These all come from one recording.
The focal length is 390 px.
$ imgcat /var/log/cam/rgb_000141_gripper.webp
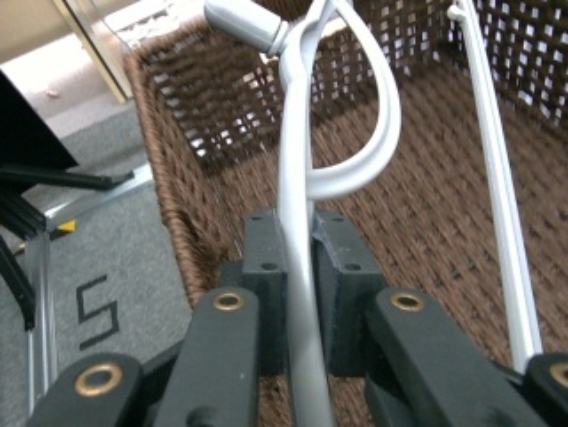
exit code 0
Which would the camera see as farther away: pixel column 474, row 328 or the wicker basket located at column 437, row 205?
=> wicker basket located at column 437, row 205
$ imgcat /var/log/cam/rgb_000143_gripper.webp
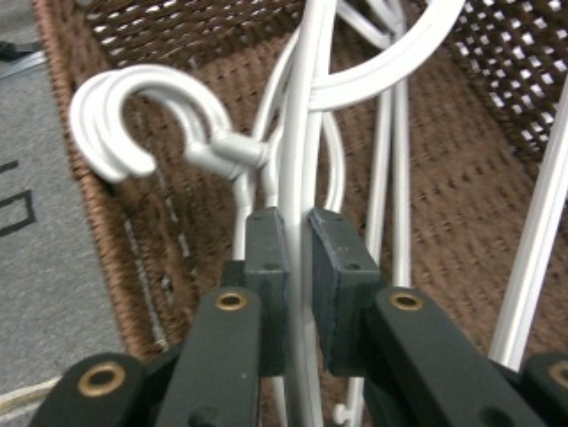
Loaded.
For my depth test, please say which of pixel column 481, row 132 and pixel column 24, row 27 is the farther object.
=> pixel column 24, row 27
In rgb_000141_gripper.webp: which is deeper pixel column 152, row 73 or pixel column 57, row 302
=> pixel column 57, row 302
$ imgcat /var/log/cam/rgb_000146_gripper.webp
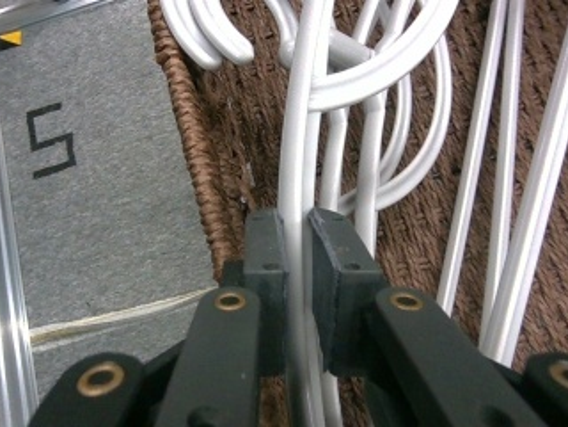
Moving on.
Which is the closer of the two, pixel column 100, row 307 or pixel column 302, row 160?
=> pixel column 302, row 160
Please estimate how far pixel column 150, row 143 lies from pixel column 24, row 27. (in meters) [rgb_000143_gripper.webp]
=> 1.278
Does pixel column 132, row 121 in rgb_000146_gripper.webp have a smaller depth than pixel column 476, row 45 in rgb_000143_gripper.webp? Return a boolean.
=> False
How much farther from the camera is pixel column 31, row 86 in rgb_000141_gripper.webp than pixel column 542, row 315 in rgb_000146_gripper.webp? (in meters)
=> 1.616
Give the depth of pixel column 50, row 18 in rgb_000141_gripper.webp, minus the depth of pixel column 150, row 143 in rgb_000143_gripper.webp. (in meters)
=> 0.999
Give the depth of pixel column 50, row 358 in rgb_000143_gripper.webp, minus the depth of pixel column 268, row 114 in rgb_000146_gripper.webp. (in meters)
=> 0.627
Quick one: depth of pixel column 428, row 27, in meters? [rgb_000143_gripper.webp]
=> 0.098
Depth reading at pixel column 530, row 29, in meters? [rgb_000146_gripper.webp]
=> 0.248
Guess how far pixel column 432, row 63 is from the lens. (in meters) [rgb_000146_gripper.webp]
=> 0.246
